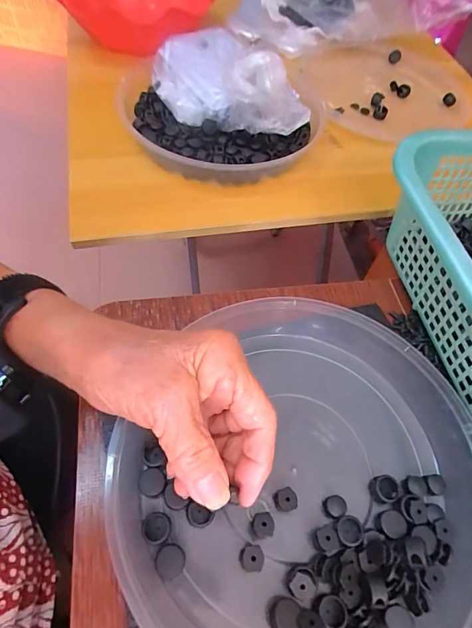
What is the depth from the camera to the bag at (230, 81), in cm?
42.7
